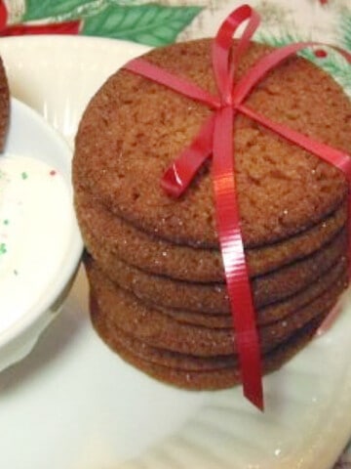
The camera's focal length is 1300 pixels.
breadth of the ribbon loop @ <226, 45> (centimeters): 1
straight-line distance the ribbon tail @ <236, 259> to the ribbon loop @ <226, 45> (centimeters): 8
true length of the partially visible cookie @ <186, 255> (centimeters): 7
